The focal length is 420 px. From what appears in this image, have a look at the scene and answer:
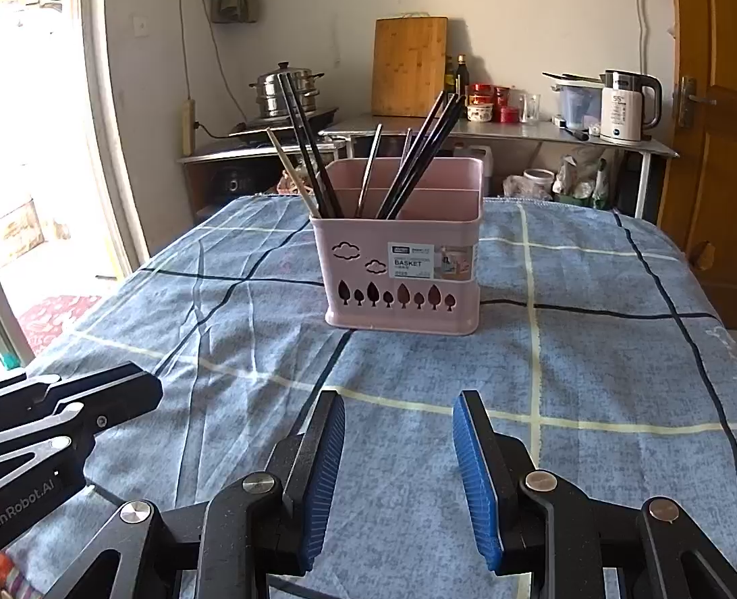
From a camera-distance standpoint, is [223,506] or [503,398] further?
[503,398]

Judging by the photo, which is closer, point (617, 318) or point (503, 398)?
point (503, 398)

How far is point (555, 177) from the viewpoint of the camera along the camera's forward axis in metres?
1.49

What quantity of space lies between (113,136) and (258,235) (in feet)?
3.59

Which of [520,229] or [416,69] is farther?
[416,69]

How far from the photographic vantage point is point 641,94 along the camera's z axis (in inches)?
37.47

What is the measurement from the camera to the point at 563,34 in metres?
1.26

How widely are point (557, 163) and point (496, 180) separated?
11.31 inches

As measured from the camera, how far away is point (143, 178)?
137.4 centimetres

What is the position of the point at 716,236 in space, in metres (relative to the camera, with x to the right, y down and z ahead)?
(1.292, -0.241, 1.136)

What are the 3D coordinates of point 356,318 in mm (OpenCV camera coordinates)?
(-11, 18, 393)

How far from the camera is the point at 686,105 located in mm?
962

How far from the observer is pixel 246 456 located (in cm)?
26.9

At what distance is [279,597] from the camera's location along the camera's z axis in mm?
181

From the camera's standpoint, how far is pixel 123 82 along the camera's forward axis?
116.4 centimetres

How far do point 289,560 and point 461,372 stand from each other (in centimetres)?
27.4

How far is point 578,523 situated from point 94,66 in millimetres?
1698

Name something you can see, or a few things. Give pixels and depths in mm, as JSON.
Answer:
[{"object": "kettle", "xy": [628, 107], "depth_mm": 977}]
